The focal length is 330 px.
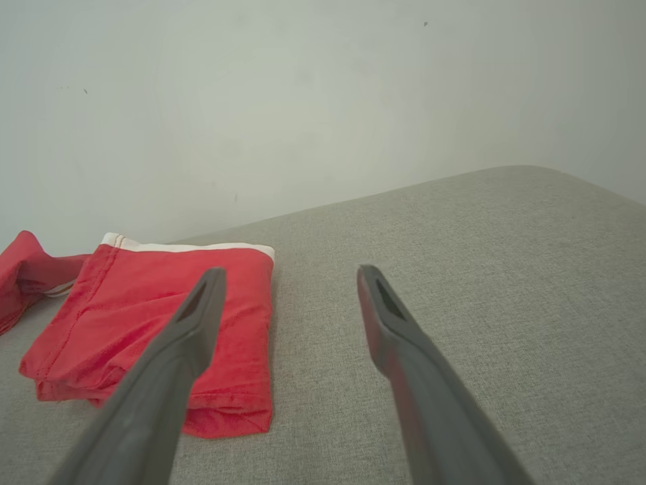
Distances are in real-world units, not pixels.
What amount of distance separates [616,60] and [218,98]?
0.676 m

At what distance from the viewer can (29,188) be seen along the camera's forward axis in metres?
0.609

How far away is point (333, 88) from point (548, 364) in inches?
20.29

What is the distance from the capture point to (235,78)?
0.557m

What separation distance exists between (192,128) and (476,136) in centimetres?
50.8

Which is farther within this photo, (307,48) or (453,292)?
(307,48)

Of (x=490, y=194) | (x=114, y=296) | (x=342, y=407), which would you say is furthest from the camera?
(x=490, y=194)

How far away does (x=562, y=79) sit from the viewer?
1.916 feet

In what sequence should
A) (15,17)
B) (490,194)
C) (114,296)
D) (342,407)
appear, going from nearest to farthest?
(342,407) < (114,296) < (490,194) < (15,17)

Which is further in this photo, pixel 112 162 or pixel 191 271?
pixel 112 162

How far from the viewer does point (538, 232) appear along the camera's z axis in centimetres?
31.1

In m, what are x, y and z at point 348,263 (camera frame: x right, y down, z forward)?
(0.025, 0.020, 0.318)

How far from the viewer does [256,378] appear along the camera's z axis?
19.7 centimetres

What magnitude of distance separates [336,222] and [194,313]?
332 millimetres

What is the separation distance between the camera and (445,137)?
0.615 m

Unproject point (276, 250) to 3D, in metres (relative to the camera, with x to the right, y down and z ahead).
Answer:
(-0.052, 0.009, 0.370)

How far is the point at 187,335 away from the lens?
0.258 feet

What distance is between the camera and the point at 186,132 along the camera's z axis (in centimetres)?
58.6

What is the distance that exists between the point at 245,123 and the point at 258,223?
21.7cm

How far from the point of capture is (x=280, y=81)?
0.563 metres

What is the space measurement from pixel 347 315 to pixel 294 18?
49.3cm

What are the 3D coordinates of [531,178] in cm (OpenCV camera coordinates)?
(26.6, -8.2, 43.5)

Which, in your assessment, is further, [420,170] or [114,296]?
[420,170]
